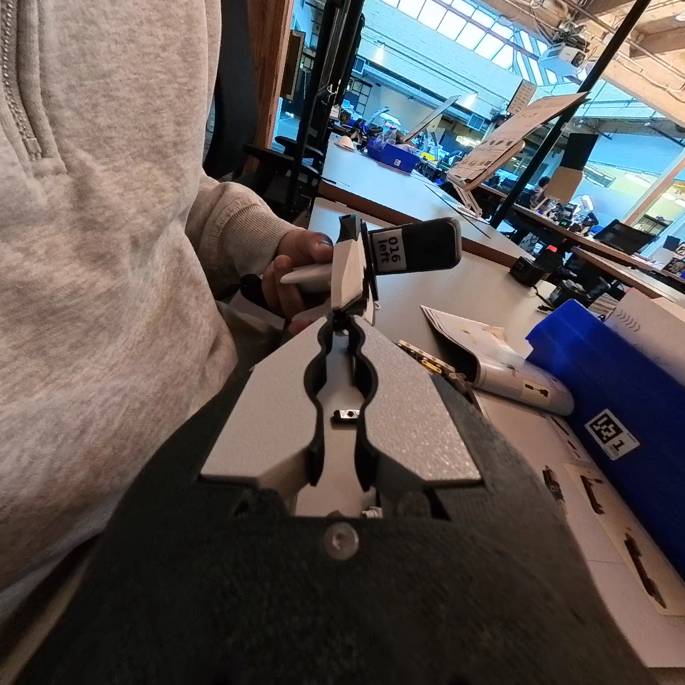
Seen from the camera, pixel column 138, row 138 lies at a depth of 15.0 centimetres.
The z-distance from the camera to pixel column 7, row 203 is 10.1 centimetres.
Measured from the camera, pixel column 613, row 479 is 27.3 centimetres away.
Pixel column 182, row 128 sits 17.7 centimetres from the camera.
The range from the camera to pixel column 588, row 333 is 31.7 centimetres.
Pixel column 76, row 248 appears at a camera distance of 13.2 centimetres.
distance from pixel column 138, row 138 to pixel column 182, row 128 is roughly 3.8 centimetres
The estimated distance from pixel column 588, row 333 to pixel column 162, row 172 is 41.5 centimetres.
